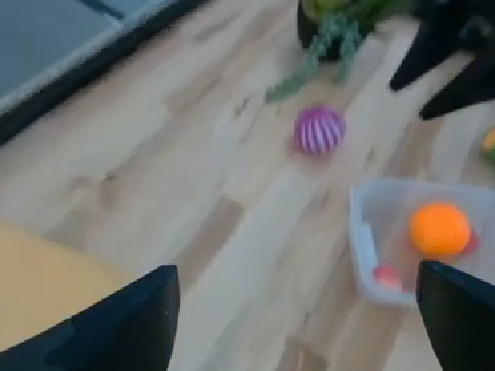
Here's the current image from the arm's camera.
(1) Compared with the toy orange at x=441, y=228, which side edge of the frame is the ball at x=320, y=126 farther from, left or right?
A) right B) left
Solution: A) right
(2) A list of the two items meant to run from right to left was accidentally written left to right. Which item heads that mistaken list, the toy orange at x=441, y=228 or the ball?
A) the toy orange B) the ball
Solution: B) the ball
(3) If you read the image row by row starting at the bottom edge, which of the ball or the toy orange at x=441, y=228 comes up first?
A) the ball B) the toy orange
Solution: B) the toy orange
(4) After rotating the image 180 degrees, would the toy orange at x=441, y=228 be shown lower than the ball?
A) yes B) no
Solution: B) no
